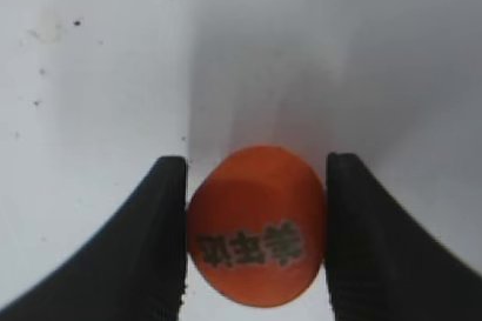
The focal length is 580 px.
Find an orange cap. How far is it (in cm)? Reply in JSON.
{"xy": [256, 225], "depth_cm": 11.3}
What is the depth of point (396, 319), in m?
0.066
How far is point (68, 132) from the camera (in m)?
0.136
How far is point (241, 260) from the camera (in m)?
0.115
